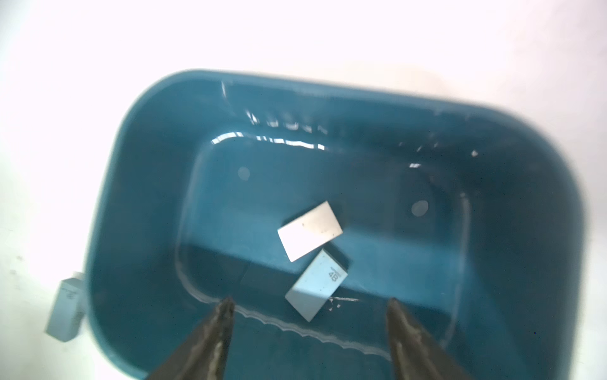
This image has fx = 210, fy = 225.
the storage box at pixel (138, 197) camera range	14.3 cm
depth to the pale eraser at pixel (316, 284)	15.5 cm
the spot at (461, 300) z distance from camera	14.7 cm
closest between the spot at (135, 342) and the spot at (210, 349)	the spot at (210, 349)
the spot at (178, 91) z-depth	13.7 cm
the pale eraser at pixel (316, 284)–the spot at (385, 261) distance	5.4 cm
